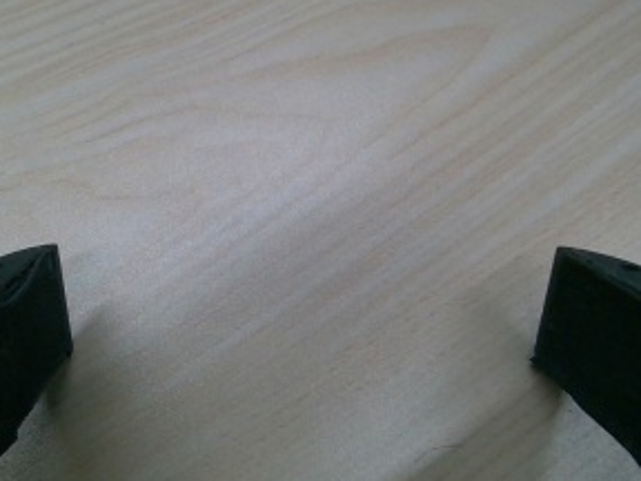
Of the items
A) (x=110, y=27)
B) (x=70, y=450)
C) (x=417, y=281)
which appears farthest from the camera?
(x=110, y=27)

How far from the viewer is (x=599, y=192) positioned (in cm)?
12.0

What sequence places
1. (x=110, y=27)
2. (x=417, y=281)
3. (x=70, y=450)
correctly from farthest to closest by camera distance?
(x=110, y=27)
(x=417, y=281)
(x=70, y=450)

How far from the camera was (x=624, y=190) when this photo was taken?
121 mm

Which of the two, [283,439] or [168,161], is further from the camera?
[168,161]

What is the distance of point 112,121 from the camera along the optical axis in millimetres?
115

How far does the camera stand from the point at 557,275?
0.09 metres

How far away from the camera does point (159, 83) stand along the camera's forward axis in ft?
0.40

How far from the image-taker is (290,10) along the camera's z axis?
0.455ft

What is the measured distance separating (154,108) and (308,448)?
87mm

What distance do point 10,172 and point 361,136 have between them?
0.279 feet

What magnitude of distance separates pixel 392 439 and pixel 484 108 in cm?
8.5

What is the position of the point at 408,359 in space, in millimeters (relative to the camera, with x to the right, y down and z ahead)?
(17, 23, 97)

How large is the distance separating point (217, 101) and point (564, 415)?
0.10m

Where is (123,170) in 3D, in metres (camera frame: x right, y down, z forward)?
(-0.047, -0.017, 0.109)

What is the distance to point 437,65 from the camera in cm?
13.4

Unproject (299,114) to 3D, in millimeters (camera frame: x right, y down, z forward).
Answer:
(-6, -32, 122)

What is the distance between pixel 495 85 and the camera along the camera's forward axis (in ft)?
0.43

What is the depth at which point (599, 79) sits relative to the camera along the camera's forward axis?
0.14 m

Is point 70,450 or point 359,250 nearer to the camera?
point 70,450

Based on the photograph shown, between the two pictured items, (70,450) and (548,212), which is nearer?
(70,450)

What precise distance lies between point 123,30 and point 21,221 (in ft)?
0.21

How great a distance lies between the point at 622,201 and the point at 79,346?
0.406 feet
